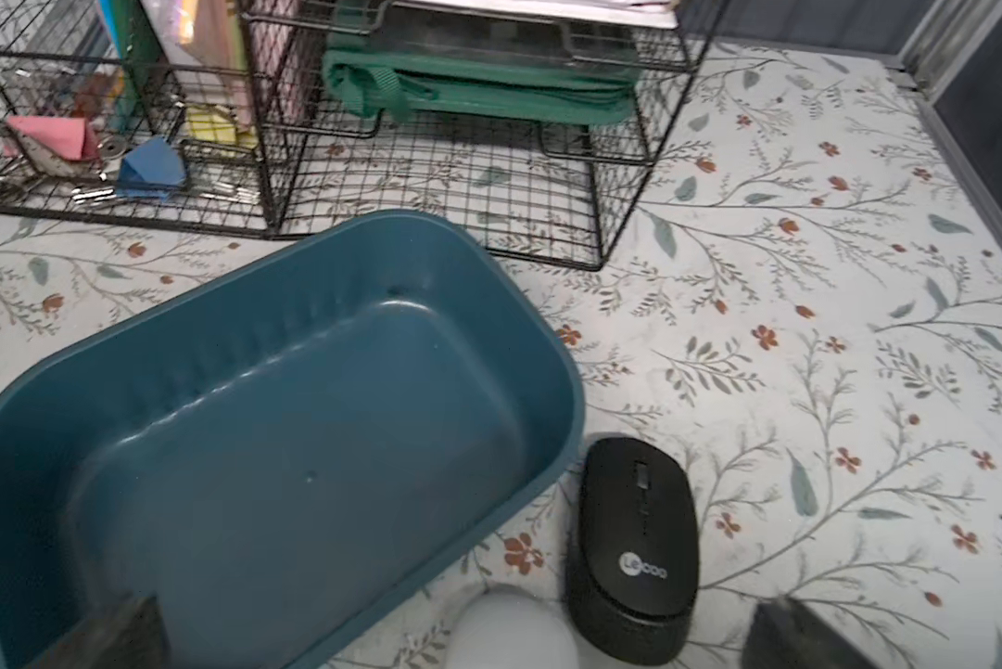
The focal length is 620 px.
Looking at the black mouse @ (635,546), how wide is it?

6.2 centimetres, roughly.

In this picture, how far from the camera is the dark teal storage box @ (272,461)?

It's roughly 32.4 centimetres from the lens.

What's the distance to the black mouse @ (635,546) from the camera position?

Around 29.1 centimetres.

